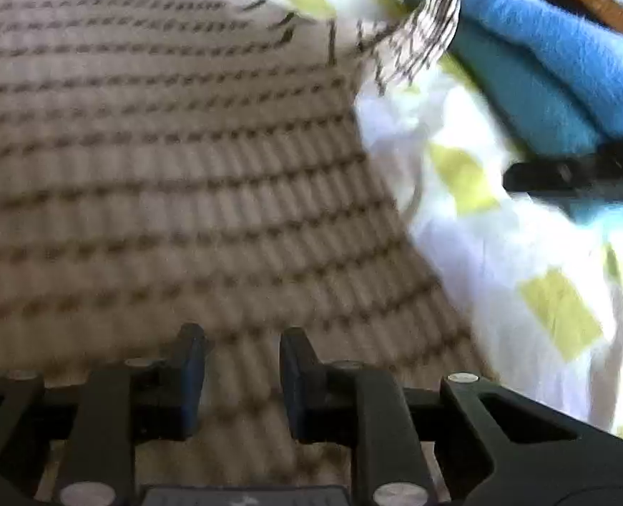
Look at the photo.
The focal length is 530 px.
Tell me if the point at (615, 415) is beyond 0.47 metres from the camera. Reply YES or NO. NO
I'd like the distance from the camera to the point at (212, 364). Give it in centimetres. 18.1
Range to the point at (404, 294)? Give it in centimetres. 24.0
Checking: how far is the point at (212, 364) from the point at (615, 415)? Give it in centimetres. 23.9
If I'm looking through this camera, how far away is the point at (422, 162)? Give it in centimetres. 33.2
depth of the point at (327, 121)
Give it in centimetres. 28.6
